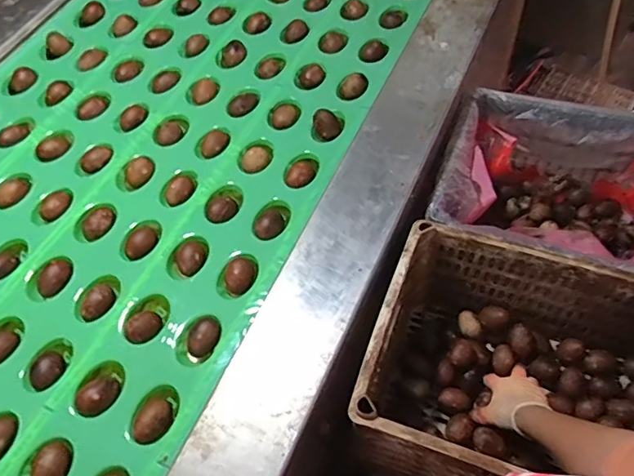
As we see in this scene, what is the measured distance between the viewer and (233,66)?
0.94 metres

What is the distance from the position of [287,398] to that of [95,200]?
0.43 m

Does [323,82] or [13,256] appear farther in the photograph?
[323,82]

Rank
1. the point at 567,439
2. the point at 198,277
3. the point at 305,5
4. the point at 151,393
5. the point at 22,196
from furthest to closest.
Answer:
the point at 305,5, the point at 22,196, the point at 198,277, the point at 151,393, the point at 567,439

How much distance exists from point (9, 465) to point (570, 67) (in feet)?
5.73

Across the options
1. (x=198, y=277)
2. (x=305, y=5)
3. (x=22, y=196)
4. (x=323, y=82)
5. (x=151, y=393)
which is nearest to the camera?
(x=151, y=393)

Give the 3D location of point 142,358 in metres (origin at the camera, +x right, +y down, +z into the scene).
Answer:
(-0.215, 0.150, 0.655)

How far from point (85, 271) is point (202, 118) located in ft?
1.01

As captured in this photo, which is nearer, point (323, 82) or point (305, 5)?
point (323, 82)

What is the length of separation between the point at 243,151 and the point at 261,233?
16.5 centimetres

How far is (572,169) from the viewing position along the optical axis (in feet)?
2.94

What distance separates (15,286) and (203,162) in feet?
1.01

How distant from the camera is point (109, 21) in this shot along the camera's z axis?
1.03 meters

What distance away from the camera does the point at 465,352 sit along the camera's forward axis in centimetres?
74.8

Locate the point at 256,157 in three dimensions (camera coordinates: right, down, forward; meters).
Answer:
(-0.090, -0.123, 0.802)

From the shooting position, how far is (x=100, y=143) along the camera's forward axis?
0.86 metres

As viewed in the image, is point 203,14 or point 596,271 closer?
point 596,271

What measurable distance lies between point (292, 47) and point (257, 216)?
37.0 centimetres

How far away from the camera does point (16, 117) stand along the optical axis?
0.90 meters

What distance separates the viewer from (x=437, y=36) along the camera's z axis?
34.58 inches

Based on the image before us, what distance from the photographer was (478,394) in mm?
747

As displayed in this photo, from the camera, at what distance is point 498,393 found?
2.292 ft

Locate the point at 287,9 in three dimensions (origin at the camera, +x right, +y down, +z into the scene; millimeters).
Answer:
(-52, -435, 1000)
